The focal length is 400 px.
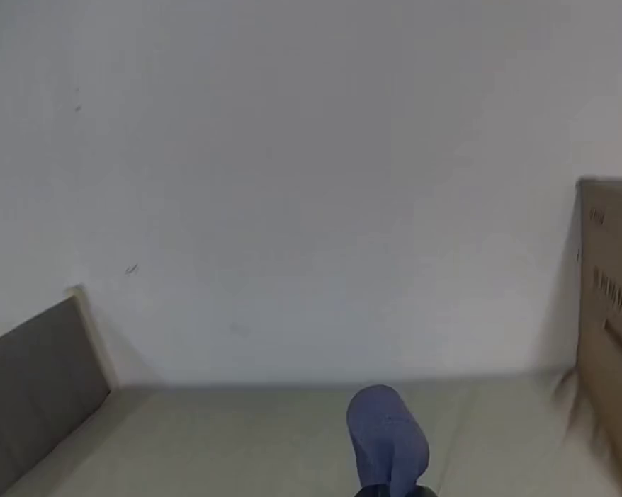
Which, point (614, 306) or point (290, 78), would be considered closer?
point (614, 306)

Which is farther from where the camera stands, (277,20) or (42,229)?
(42,229)

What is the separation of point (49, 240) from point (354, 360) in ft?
3.880

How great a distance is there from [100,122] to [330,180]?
2.488ft

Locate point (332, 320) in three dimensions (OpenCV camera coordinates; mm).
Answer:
(55, 187, 1044)

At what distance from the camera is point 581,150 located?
0.754m

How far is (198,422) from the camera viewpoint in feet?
3.220

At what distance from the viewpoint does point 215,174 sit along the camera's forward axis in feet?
3.440

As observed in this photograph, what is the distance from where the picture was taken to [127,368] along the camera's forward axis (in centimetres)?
135.4

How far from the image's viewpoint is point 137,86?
1061mm

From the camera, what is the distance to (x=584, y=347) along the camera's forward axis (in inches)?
30.62

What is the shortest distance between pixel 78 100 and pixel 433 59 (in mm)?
1059

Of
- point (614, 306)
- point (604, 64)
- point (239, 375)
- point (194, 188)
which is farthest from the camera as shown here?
point (239, 375)

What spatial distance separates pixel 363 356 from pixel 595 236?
65.6 centimetres

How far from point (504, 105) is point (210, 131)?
2.340 ft

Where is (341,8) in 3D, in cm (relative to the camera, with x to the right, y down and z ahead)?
(4.5, -56.4, 85.3)

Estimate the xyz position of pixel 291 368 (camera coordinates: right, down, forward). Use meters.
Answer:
(-0.062, 0.341, 1.124)

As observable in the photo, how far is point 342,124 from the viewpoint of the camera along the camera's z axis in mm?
918

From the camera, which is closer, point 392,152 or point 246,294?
point 392,152

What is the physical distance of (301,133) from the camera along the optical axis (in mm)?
953

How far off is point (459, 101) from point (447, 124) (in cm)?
5.9

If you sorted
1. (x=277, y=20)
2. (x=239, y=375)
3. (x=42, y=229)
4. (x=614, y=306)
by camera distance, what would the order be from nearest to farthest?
(x=614, y=306), (x=277, y=20), (x=239, y=375), (x=42, y=229)

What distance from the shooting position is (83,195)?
121.7 centimetres
